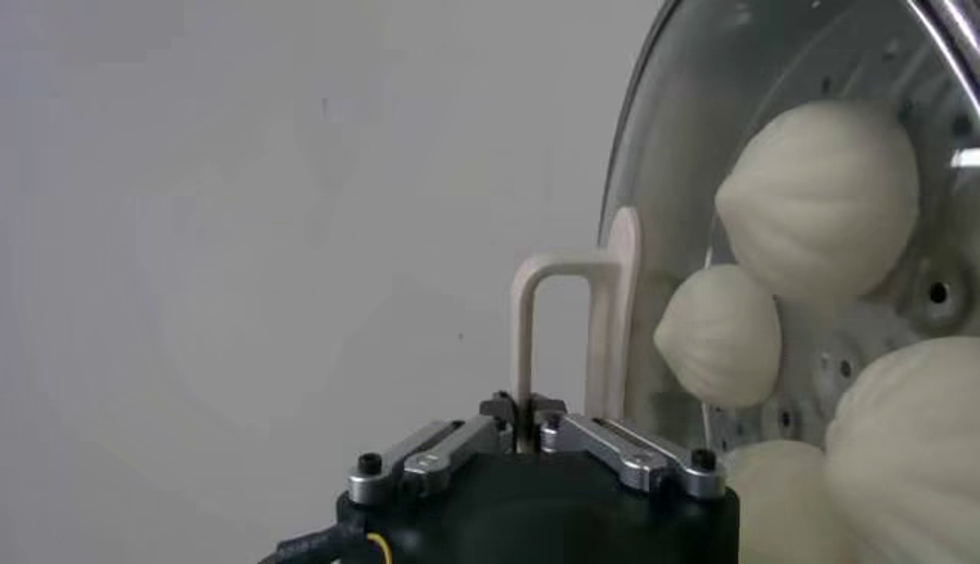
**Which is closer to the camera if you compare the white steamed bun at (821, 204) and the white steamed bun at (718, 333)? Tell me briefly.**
That's the white steamed bun at (821, 204).

